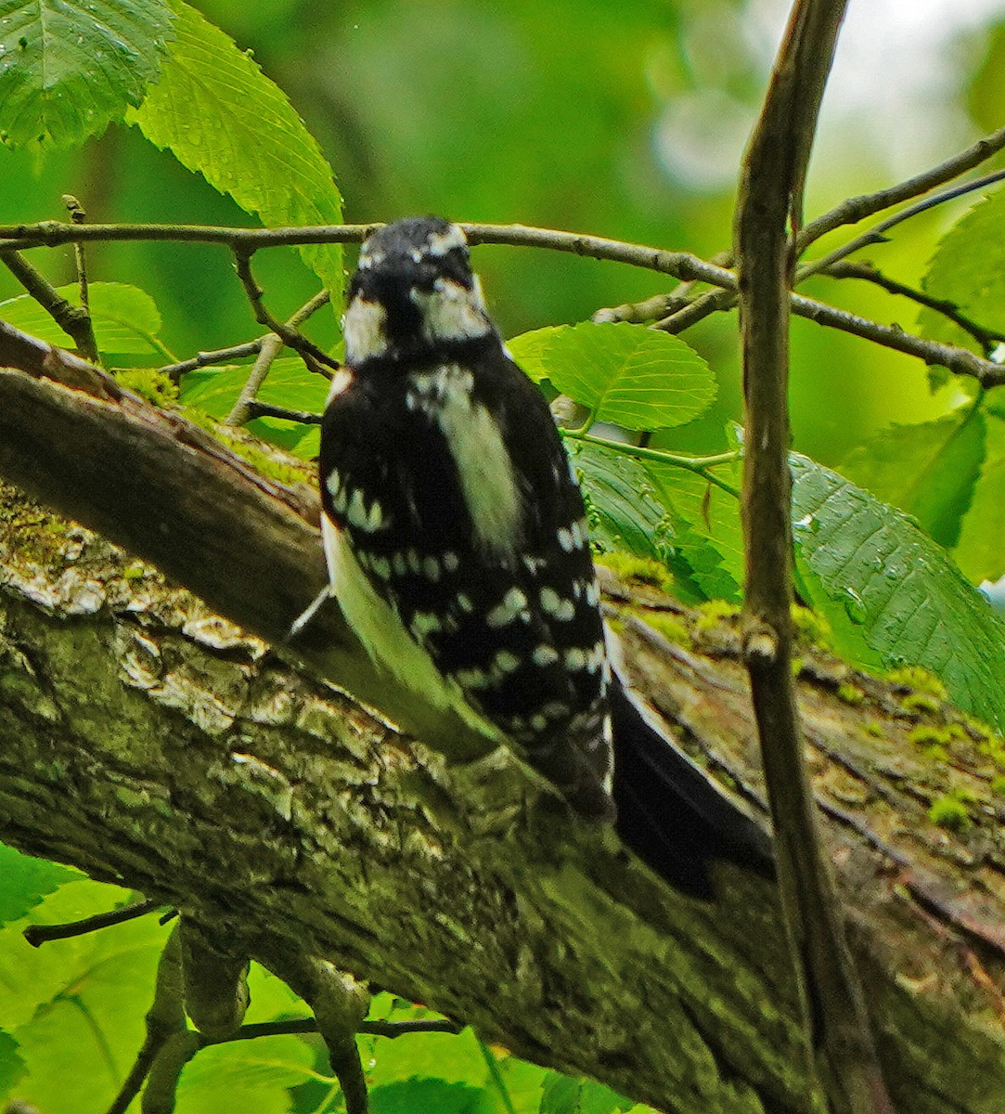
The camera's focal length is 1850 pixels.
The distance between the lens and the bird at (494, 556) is 0.345 metres.
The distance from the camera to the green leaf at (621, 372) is 0.384 metres.
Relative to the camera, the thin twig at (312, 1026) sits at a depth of 0.432 metres.
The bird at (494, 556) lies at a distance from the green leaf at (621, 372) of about 0.060 metres.
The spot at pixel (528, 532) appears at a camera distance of 0.349 metres.
